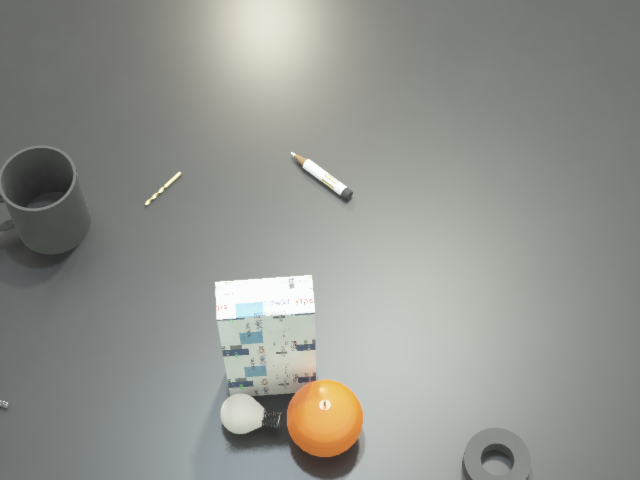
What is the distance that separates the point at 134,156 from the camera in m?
1.335

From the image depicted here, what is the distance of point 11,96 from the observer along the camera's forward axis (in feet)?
4.514

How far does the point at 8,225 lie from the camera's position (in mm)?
1262

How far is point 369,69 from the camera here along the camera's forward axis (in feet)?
4.573

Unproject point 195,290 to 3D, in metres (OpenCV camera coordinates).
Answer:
(-0.130, 0.053, 1.251)

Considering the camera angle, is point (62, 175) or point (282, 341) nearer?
point (282, 341)

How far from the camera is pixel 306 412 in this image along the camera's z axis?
1.116m

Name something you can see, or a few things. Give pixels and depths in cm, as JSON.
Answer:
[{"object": "box", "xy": [267, 334], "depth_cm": 107.2}]

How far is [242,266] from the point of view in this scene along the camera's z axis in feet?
4.152

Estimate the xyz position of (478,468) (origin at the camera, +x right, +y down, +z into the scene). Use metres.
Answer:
(0.150, 0.216, 1.135)

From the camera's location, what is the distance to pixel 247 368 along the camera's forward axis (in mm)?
1133

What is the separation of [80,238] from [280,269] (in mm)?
215

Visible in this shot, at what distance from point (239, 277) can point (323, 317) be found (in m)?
0.100

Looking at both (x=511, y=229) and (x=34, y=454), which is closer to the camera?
(x=34, y=454)

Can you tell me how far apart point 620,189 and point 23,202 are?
0.646m

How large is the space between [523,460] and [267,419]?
247mm

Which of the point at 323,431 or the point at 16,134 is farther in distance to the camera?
the point at 16,134

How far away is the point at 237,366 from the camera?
112.7 cm
